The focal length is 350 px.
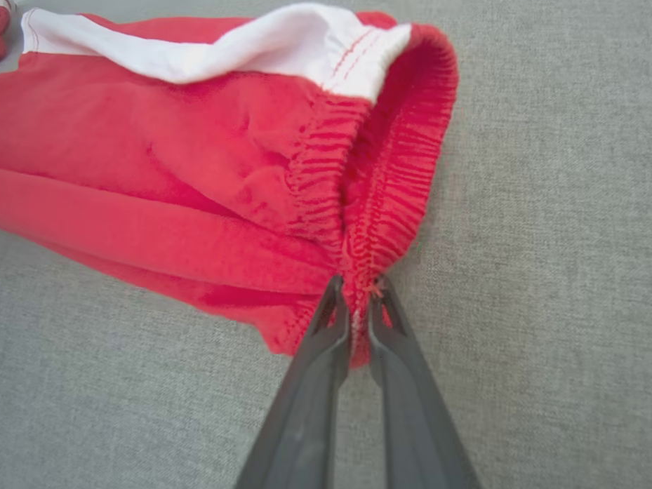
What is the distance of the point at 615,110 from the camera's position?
0.119m

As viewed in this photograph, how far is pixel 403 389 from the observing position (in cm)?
6.4

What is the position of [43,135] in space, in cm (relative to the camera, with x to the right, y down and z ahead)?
(-14.4, -5.6, 18.9)

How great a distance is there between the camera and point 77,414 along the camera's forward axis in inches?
5.67

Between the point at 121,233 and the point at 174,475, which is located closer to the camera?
the point at 174,475

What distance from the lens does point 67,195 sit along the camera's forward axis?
163mm

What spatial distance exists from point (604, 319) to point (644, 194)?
1.87 inches

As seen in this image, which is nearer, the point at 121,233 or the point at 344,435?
the point at 344,435

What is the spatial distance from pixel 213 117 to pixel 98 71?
10.1cm

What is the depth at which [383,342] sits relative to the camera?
0.242ft

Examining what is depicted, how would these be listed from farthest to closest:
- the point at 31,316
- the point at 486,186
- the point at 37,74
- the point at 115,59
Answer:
the point at 37,74 → the point at 115,59 → the point at 31,316 → the point at 486,186

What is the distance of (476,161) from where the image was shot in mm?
126

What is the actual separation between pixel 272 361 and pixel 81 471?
0.089 metres

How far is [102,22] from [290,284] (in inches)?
8.88

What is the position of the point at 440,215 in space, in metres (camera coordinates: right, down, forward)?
(0.042, -0.011, 0.122)

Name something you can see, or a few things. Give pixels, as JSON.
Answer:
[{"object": "gathered elastic waistband", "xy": [385, 178]}]

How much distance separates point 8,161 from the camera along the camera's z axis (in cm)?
18.9

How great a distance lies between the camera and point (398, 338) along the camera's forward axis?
0.244 feet
